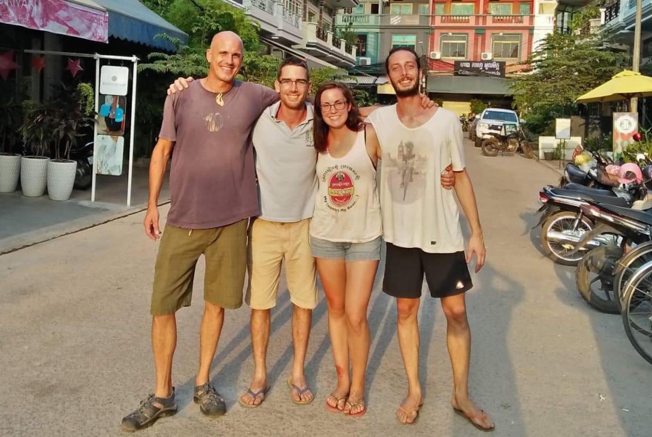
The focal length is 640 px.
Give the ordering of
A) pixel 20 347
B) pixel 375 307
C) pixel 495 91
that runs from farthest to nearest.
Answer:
pixel 495 91 → pixel 375 307 → pixel 20 347

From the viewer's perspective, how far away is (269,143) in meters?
3.29

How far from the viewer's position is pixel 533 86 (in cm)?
2558

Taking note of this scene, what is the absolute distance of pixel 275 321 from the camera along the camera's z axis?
4.90 metres

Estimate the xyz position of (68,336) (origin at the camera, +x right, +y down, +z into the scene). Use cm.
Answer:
(-176, 80, 439)

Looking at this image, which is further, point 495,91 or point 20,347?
point 495,91

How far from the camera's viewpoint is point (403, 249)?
3.27m

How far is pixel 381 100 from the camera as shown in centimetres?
4706

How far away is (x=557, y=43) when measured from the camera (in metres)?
25.4

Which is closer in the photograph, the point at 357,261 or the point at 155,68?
the point at 357,261

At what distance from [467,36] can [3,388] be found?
5086 centimetres

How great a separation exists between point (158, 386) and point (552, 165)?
17.7m

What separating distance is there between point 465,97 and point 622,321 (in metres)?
46.2

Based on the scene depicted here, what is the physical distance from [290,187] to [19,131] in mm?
7803

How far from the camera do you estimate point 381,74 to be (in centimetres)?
4897

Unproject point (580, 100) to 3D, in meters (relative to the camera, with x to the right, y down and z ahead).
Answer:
(7.23, -3.35, 18.25)

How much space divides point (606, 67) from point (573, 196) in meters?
19.0

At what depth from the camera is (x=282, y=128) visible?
3.29m

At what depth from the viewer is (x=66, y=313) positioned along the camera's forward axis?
485cm

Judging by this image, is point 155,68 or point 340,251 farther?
point 155,68

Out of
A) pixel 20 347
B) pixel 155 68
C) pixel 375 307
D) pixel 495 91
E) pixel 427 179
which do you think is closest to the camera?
pixel 427 179

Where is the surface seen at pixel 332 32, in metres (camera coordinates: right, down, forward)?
(0.39, -11.60, 39.97)

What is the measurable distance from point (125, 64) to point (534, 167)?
455 inches
